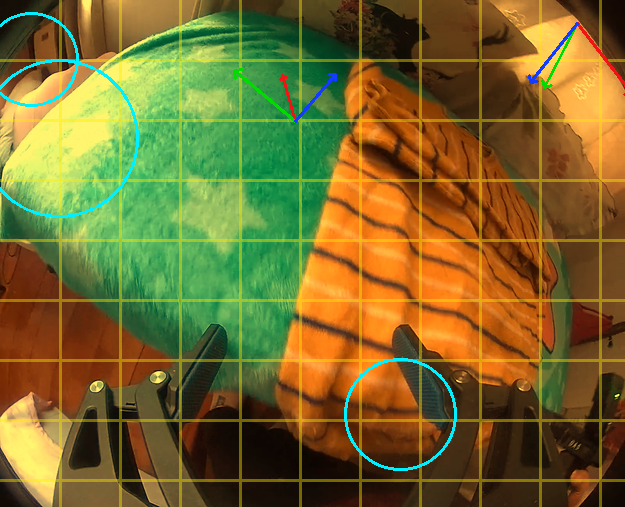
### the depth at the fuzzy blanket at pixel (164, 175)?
5.3 inches.

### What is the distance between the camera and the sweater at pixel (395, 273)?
6.0 inches.

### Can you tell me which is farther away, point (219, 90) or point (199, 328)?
Point (219, 90).

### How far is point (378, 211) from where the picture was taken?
6.6 inches.

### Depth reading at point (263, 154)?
6.4 inches.

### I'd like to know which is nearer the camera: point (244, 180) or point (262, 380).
Point (262, 380).

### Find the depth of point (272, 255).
5.6 inches.

